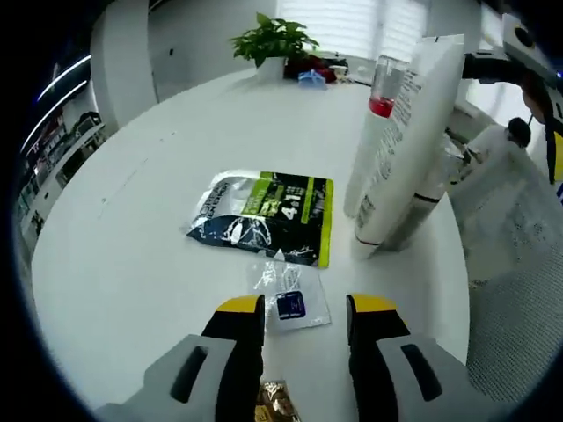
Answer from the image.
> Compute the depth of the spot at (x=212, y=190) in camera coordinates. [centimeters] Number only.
22.1
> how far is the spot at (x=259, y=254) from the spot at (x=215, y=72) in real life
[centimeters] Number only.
279.6
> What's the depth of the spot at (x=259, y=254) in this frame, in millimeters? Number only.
169
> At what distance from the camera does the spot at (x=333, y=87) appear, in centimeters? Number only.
64.0
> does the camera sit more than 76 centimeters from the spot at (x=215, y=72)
yes
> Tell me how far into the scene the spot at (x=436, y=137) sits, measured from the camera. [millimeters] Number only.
64
